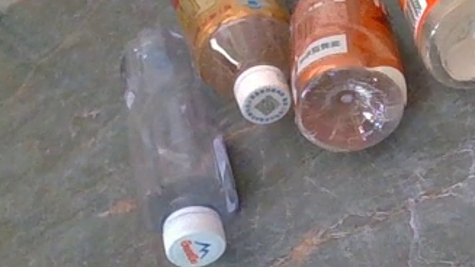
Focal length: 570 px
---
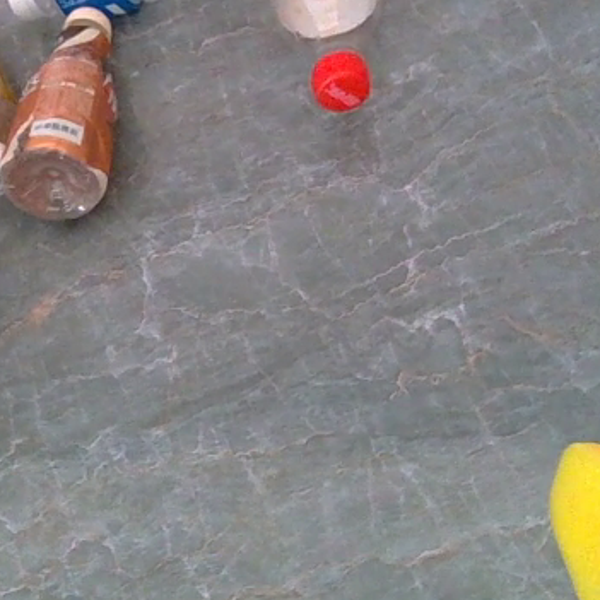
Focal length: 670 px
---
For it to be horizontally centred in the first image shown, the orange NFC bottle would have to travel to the left.
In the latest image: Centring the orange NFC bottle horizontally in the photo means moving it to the right.
